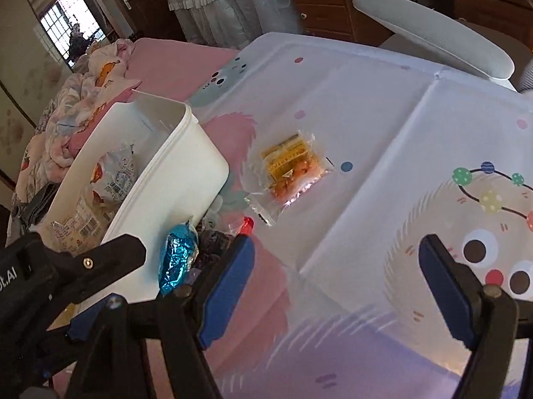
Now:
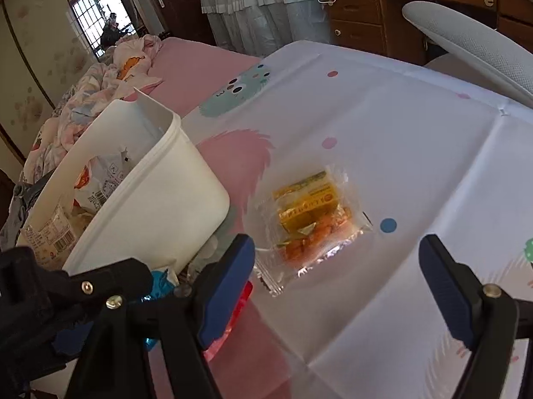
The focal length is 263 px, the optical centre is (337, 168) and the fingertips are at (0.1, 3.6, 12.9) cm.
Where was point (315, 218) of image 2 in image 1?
[293, 165]
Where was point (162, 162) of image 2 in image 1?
[177, 144]
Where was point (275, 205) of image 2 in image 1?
[263, 161]
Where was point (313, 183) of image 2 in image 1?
[289, 143]
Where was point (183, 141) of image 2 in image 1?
[194, 124]
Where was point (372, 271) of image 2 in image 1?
[337, 198]
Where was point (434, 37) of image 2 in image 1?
[380, 21]
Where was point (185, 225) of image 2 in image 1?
[198, 190]
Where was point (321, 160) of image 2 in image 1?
[294, 126]
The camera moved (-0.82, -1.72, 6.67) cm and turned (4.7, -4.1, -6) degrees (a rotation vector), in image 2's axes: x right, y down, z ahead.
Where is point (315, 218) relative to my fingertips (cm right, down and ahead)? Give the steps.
Same point in image 1: (293, 165)
Lens distortion: small
Without the rotation = (293, 165) rotated by (-4.7, 4.1, 6) degrees = (311, 183)
Disparity in y = 183 - 218 = -35 px
Pixels from centre = 183 - 168 = 15 px
Depth = (focal length * move down - pixels from centre * move ahead) / disparity = (263 * (-1.72) - 15 * 6.67) / (-35) = (-452.36 - 100.05) / (-35) = -552.41 / (-35) = 15.8 cm
Right of the camera = (x - centre x) * depth / focal length = (315 - 337) * 15.8 / 263 = -1.3 cm
Down from the camera = (y - centre y) * depth / focal length = (218 - 168) * 15.8 / 263 = 3.0 cm
From the fingertips = (right, down, depth) - fingertips = (-1.3, 3.0, 15.8) - (0.1, 3.6, 12.9) = (-1.4, -0.6, 2.9) cm
Would closing now pinch that exact spot? no
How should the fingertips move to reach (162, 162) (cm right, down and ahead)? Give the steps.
Same point in image 1: (177, 144)
Lens distortion: too large to triangulate
Estimated depth ≈ 12.4 cm
Right of the camera ≈ -9.9 cm
Down from the camera ≈ -0.3 cm
From the fingertips = (right, down, depth) - fingertips = (-9.9, -0.3, 12.4) - (0.1, 3.6, 12.9) = (-10.0, -3.9, -0.5) cm
Would closing now pinch that exact spot? no
